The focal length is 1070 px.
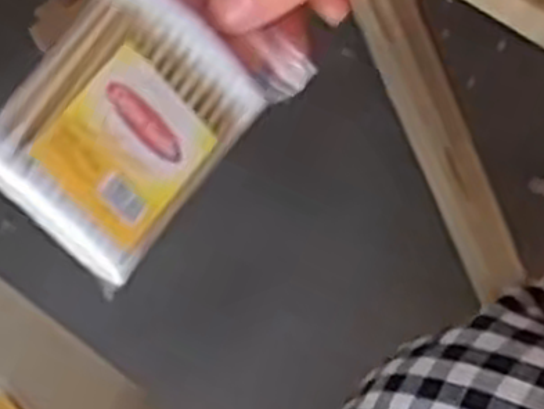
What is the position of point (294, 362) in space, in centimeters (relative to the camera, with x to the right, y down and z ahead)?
(1.9, 14.8, 101.9)

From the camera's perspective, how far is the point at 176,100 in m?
0.296

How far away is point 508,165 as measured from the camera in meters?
1.030

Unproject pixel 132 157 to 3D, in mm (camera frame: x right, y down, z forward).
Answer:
(-38, -13, 290)

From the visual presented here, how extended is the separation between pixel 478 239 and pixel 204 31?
1.927 ft

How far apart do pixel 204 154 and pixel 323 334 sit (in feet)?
2.423

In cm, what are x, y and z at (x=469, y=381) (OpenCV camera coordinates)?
(5.5, 5.0, 31.3)

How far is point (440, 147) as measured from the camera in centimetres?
80.7

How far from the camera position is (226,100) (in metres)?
0.307

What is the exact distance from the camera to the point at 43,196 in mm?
278

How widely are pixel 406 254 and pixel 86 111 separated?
2.631 ft

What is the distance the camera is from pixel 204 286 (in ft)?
3.348

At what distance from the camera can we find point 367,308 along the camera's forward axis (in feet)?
3.413

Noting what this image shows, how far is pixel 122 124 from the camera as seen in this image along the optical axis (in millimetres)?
289

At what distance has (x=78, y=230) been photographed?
28.4 centimetres
